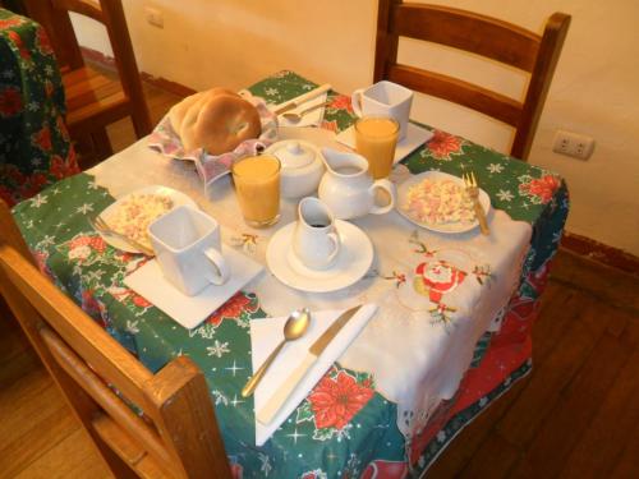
How wide do my fingers need to spread to hold the white ceramic cup at [189, 249]?
Answer:
I'd put it at 84 mm.
how wide would u say the bread loaf at [215, 120] is
Answer:
It measures about 137 mm.
Estimate how far from the lens the plate of rice salad at [141, 213] is.
Answer:
Estimated at 1089 mm.
